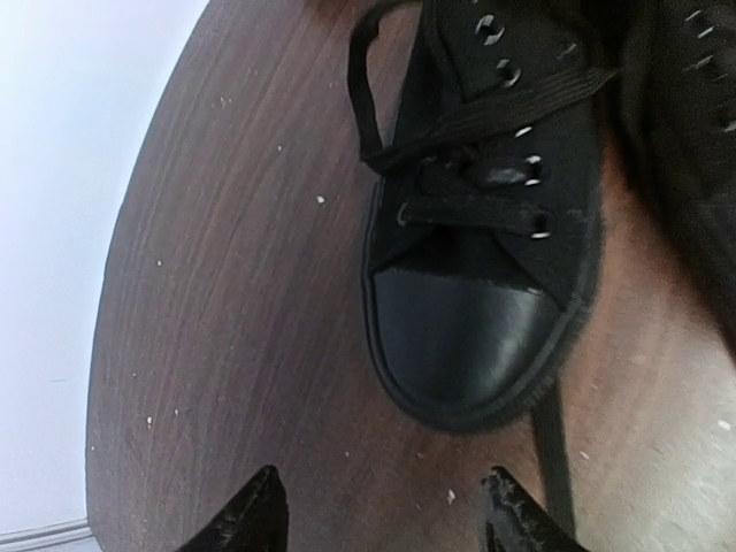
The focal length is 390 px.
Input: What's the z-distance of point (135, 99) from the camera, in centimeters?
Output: 33.8 cm
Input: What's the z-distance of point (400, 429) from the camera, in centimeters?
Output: 16.7 cm
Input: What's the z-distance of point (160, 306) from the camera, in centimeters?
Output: 28.6 cm
